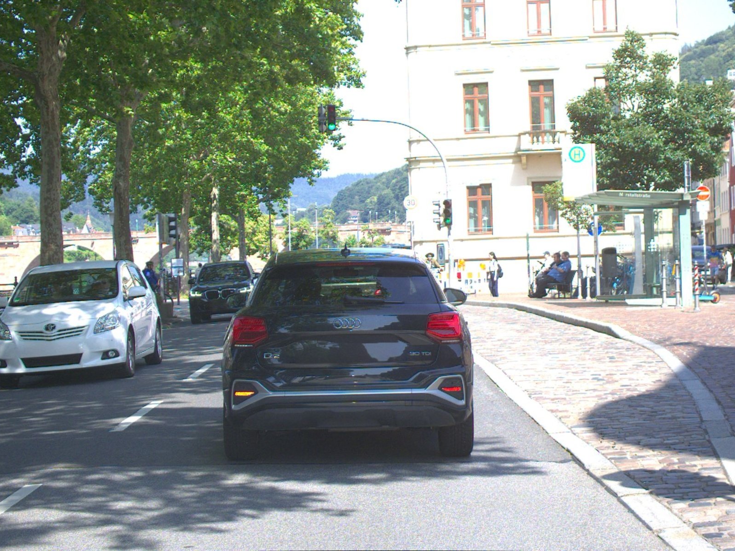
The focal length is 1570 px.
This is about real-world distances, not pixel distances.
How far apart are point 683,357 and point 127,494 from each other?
1068 cm

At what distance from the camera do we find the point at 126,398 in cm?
1727

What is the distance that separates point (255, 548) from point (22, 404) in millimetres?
10149

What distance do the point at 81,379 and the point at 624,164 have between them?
833 inches

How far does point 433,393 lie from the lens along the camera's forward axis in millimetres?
10322

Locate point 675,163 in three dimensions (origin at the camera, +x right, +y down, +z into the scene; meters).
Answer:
(7.68, -2.78, 39.22)

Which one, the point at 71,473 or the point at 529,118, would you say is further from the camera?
the point at 529,118

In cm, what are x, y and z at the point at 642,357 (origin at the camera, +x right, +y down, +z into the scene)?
(341, 101, 1949)

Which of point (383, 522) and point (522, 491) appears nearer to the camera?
point (383, 522)

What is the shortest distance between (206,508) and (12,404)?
9163mm

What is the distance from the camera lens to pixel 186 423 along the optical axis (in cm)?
1410

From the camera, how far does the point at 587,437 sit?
40.3 ft

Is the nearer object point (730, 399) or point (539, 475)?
point (539, 475)

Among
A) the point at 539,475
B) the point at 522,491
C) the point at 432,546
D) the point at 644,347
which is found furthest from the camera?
the point at 644,347

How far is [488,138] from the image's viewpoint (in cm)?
6470

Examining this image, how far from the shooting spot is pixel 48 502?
9.67 m

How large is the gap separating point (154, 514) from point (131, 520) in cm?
17

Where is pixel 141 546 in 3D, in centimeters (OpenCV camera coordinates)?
(-115, 137, 804)

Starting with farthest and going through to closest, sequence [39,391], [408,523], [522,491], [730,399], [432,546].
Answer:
1. [39,391]
2. [730,399]
3. [522,491]
4. [408,523]
5. [432,546]

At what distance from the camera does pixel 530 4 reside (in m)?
64.4

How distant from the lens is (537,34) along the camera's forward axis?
211ft

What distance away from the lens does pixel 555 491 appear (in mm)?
9794

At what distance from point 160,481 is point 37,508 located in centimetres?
120
